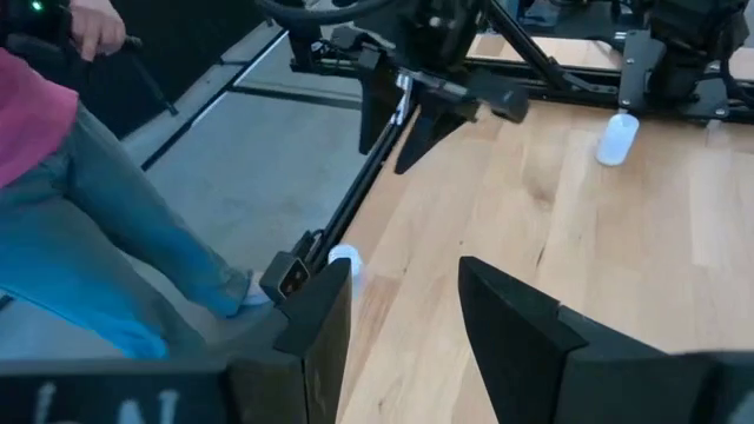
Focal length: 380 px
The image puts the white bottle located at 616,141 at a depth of 19 inches.
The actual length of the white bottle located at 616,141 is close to 3 inches.
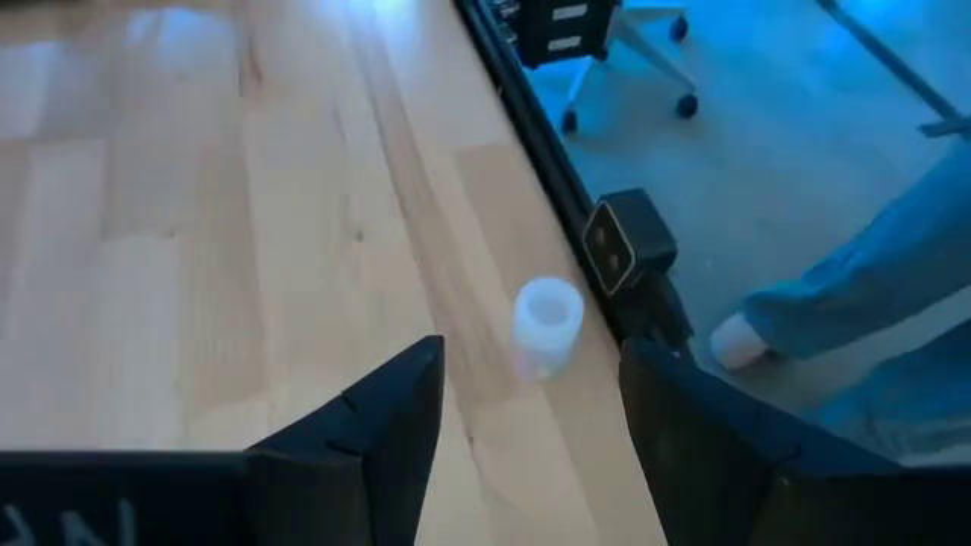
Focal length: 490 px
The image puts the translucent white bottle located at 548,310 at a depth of 9 inches.
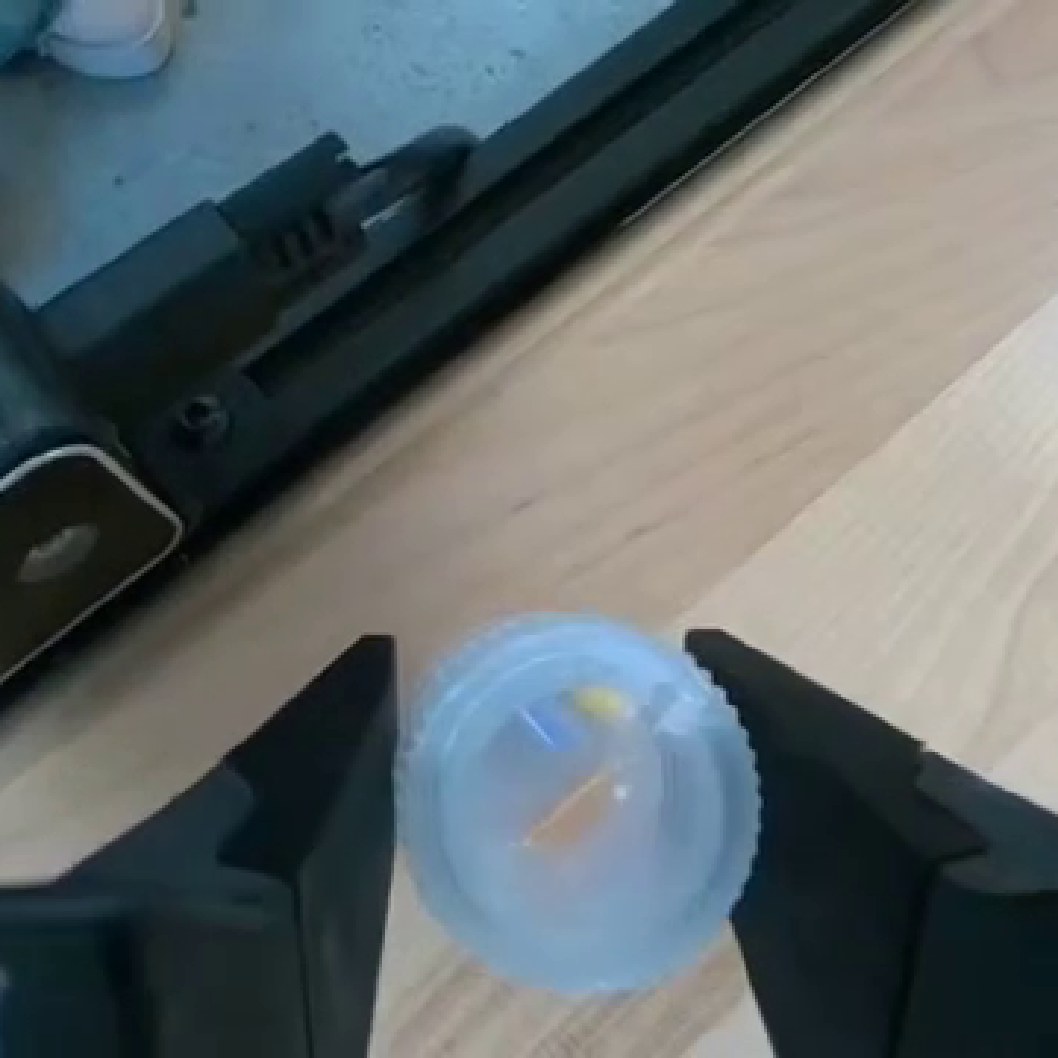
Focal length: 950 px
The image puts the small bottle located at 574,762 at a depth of 3 inches.
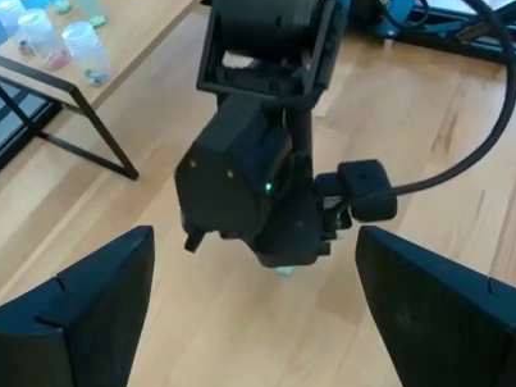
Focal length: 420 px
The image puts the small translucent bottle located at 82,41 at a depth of 16 inches.
